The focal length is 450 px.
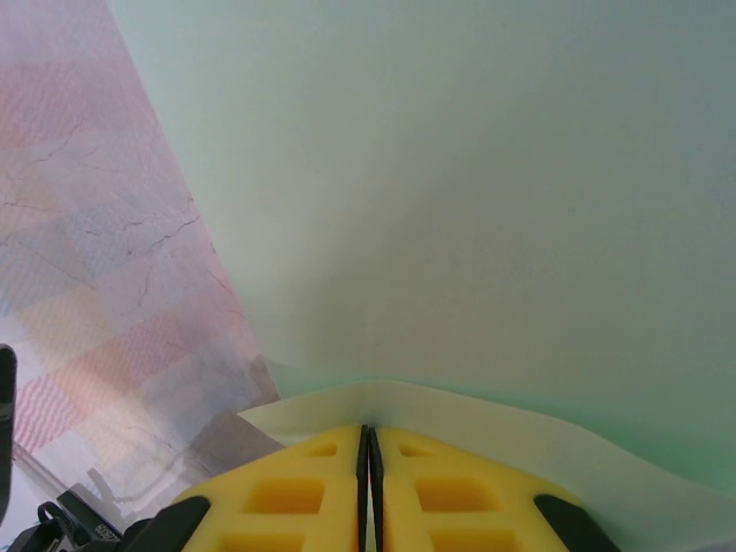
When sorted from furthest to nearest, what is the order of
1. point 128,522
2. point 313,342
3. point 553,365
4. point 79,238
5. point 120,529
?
point 120,529 → point 128,522 → point 79,238 → point 313,342 → point 553,365

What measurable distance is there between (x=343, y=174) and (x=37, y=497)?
0.568 meters

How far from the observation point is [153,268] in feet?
0.389

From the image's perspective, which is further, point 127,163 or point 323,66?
point 127,163

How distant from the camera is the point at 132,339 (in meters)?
0.149

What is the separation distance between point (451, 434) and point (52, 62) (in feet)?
0.388

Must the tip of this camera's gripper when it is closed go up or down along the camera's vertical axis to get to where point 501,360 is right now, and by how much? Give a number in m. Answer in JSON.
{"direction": "up", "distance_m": 0.023}

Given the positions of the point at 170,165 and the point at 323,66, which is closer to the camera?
the point at 323,66

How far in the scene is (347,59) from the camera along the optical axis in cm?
6.0

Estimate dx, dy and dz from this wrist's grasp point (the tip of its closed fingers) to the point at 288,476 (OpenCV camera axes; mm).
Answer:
(-13, -4, -24)

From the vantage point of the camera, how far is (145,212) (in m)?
0.108

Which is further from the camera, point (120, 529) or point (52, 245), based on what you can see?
point (120, 529)

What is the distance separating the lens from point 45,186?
0.137 meters

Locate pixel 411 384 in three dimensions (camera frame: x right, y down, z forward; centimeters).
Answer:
(0.9, 1.9, 8.0)

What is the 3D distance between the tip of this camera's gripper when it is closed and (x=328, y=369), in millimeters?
18

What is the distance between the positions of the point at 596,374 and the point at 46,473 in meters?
0.522

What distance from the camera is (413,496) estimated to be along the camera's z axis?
0.063 meters

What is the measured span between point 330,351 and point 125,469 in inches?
8.07

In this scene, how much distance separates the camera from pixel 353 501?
0.202 feet

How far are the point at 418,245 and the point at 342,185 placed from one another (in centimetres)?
1.5

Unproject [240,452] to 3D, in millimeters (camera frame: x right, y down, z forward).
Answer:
(-37, 53, 137)

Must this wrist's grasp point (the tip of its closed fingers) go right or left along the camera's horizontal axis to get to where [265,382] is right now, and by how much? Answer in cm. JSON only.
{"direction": "left", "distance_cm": 2.5}

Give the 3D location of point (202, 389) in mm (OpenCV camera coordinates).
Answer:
(-47, 33, 133)

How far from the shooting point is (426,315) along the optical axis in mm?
71

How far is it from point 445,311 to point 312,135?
34 mm

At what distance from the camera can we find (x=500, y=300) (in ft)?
0.205

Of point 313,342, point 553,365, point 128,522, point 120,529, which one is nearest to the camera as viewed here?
point 553,365
